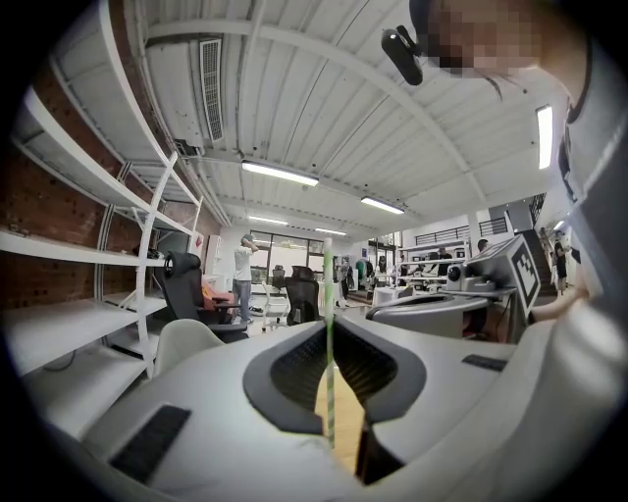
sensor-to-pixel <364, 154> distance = 6.5 feet.
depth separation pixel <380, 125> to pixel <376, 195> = 5.6 feet.
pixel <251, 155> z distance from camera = 6.6 feet.
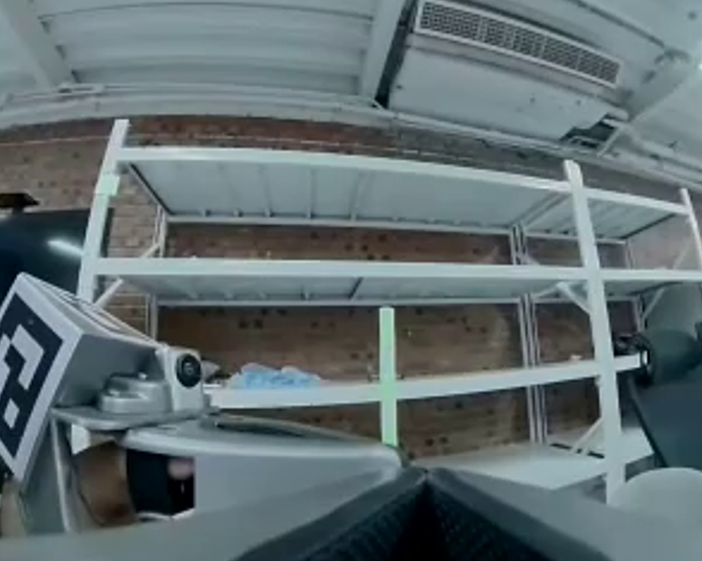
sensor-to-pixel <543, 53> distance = 4.7 feet.
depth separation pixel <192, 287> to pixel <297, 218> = 1.0 feet.
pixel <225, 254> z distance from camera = 5.8 feet.
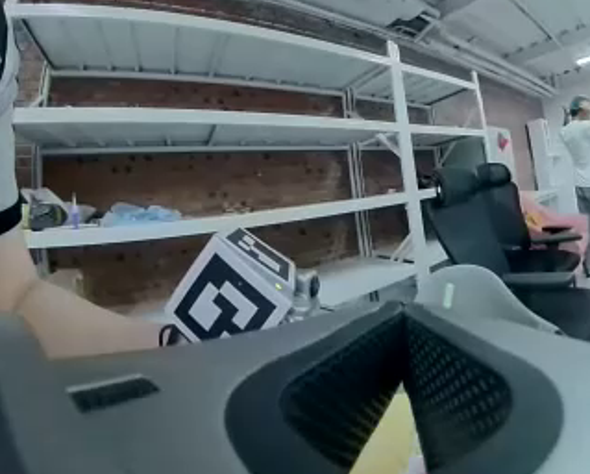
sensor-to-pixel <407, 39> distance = 6.3 feet.
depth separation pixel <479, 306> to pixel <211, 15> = 2.6 feet.
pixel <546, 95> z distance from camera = 9.6 feet.
